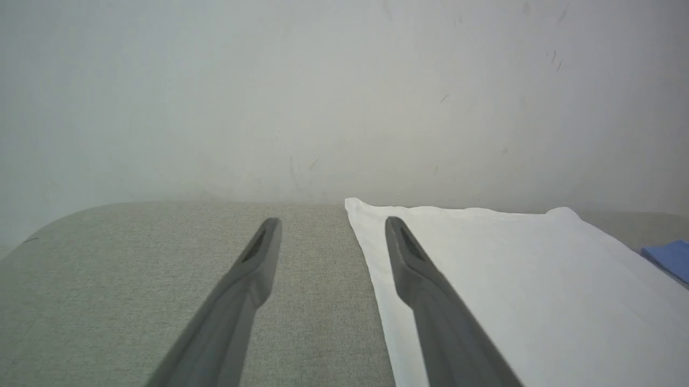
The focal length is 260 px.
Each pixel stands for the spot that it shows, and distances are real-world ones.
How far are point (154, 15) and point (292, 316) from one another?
0.38 meters

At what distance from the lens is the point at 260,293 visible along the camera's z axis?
78mm

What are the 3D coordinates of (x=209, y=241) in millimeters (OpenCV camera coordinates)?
(-132, 55, 262)

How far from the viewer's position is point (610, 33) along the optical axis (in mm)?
377

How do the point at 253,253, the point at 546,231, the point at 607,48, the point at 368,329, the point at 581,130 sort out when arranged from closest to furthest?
the point at 253,253, the point at 368,329, the point at 546,231, the point at 607,48, the point at 581,130

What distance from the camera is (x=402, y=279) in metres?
0.08

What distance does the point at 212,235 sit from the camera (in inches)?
10.71

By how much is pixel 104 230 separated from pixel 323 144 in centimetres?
29.7

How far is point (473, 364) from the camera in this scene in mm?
52

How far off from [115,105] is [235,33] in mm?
204

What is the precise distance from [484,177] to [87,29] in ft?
2.12

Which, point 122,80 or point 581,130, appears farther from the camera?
point 581,130

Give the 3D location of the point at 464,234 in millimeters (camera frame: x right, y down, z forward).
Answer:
(134, 53, 291)

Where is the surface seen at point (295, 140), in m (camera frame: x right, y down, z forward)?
(-0.075, -0.074, 0.425)

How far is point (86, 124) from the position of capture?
372 millimetres

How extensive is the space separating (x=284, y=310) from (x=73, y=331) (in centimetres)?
14.7

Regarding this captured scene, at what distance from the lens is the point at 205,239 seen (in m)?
0.27

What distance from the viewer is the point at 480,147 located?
469mm

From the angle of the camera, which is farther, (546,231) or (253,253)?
(546,231)

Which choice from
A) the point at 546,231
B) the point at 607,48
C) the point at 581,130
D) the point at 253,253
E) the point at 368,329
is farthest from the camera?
the point at 581,130

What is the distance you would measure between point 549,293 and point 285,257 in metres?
0.24

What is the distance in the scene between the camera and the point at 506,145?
47.3cm

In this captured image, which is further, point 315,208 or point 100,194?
point 100,194
